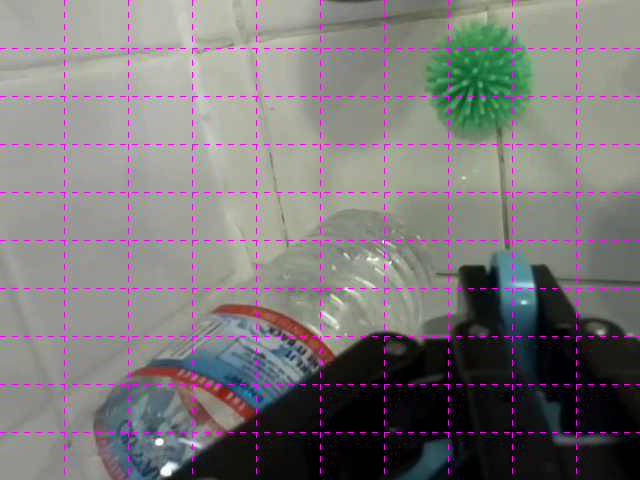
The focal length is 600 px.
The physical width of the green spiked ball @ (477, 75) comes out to 3.9cm.
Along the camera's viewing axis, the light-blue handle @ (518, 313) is 15.0cm out.
